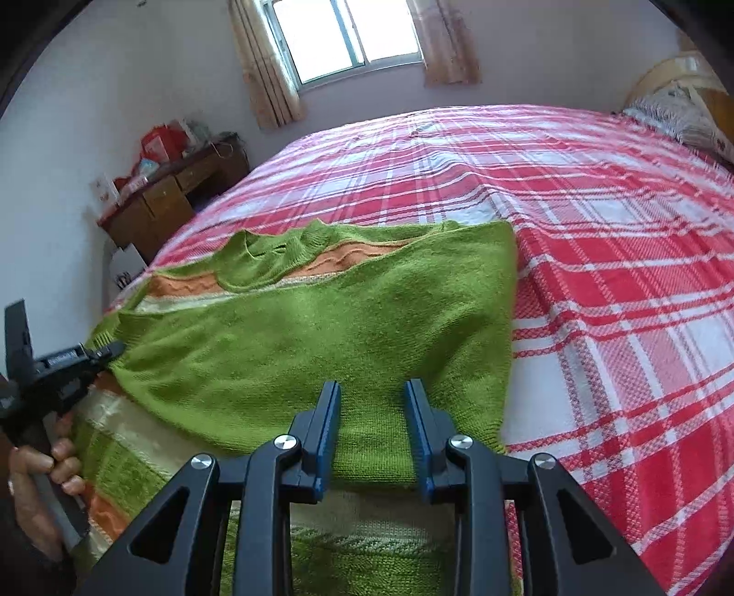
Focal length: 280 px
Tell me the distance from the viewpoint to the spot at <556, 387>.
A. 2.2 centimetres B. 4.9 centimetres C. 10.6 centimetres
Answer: C.
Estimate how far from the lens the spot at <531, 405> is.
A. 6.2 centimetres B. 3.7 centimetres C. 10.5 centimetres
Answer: C.
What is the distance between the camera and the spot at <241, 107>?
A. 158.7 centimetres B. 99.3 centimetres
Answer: A.
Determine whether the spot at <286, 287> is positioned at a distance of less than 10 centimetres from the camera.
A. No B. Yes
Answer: A.
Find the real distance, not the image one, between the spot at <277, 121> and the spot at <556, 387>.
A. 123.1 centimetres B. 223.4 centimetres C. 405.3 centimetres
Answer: B.
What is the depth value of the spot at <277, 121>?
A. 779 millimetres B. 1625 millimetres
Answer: B.
